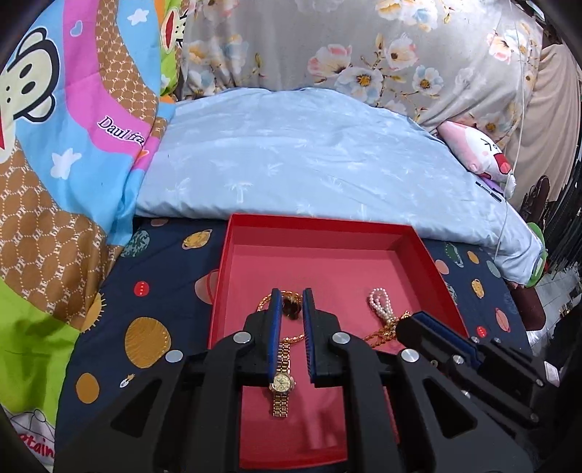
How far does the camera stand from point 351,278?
10.21 inches

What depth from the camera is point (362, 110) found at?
813 mm

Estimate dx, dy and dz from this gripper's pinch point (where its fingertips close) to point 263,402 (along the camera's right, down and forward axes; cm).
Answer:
(-2.3, 10.4, 1.8)

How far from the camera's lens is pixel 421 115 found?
0.85m

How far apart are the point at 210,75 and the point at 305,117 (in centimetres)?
53.6

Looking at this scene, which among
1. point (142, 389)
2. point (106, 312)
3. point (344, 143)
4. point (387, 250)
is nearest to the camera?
point (142, 389)

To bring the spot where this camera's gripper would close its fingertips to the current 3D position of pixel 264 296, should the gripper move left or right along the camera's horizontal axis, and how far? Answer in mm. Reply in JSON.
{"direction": "left", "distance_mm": 27}

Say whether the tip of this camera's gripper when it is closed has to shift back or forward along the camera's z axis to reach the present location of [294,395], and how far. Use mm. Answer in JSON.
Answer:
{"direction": "forward", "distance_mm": 26}

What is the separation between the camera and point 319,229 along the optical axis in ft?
0.88

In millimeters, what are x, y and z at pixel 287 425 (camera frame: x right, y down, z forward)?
(-3, 156, 135)

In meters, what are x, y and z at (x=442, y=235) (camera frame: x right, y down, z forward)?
(0.268, -0.001, 0.331)

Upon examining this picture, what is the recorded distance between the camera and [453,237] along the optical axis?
1.100 ft

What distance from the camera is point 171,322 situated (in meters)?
0.19

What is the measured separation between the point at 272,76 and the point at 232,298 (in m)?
0.95

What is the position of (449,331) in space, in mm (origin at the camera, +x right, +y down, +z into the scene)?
(96, 57, 102)

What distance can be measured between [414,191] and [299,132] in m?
0.31

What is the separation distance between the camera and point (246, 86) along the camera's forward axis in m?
0.82

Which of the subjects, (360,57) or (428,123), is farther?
(428,123)

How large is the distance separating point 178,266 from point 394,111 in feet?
3.68

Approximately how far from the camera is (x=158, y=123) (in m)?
0.39

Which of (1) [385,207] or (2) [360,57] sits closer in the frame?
(1) [385,207]

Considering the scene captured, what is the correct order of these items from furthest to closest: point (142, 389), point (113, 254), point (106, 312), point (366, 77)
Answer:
1. point (366, 77)
2. point (113, 254)
3. point (106, 312)
4. point (142, 389)

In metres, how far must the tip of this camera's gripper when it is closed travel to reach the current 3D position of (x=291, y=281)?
0.12

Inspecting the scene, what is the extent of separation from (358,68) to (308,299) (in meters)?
1.03

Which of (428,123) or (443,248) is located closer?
(443,248)

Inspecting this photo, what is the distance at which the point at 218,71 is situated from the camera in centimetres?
74.7

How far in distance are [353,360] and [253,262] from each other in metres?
0.20
